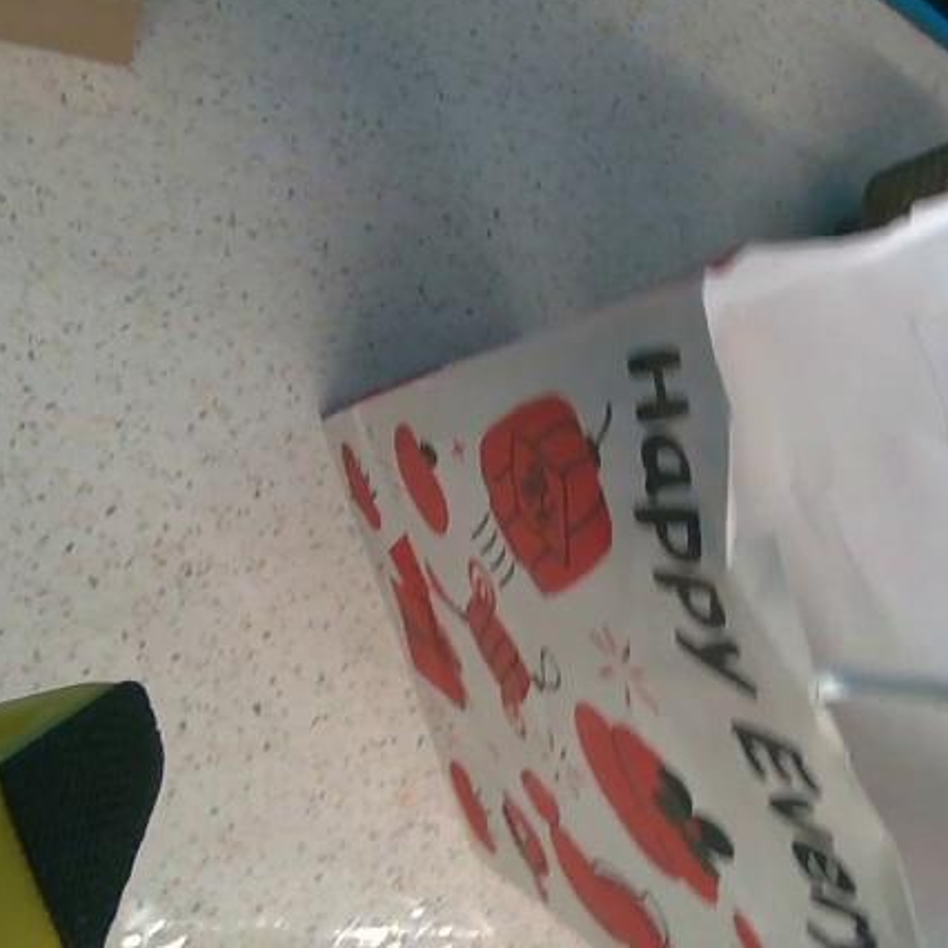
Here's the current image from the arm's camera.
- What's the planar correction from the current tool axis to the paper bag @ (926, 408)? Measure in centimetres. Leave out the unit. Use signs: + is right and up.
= +10.2, -3.9
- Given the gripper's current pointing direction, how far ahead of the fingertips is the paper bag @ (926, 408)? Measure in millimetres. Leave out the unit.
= 156
